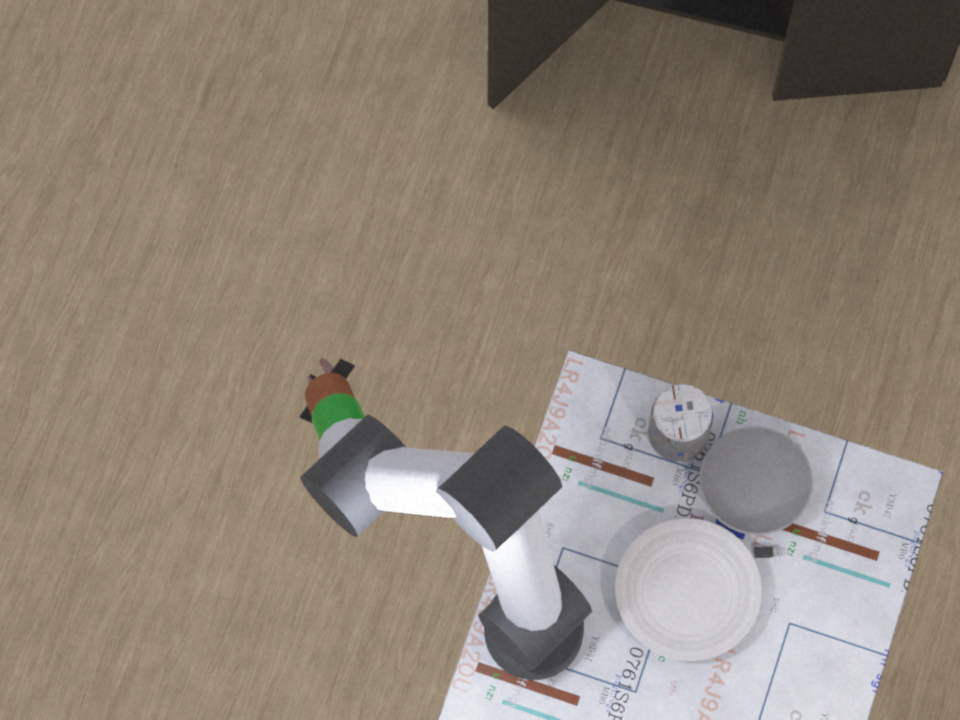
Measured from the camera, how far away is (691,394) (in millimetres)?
3826

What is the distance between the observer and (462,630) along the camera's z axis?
4.504 meters

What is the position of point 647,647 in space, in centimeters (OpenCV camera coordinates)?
(22.8, 39.2, 379.1)

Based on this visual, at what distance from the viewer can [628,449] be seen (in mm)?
3908

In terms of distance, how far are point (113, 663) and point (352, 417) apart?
1.150 meters

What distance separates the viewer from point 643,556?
3.844 metres

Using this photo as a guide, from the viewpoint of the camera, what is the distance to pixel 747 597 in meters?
3.823

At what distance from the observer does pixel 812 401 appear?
15.192 ft

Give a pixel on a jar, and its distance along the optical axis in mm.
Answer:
(680, 422), 3813 mm

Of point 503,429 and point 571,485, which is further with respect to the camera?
point 571,485

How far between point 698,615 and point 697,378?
880 mm

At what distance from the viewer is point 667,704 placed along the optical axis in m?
3.790

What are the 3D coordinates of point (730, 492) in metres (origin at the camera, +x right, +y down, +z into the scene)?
(0.350, 0.185, 3.883)

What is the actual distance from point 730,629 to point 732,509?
0.568ft

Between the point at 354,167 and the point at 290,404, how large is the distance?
438 millimetres

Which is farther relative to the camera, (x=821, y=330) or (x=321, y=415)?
(x=821, y=330)

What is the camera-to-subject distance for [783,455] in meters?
3.889

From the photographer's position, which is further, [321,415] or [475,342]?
[475,342]

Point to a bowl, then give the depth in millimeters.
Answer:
(756, 480), 3889 millimeters
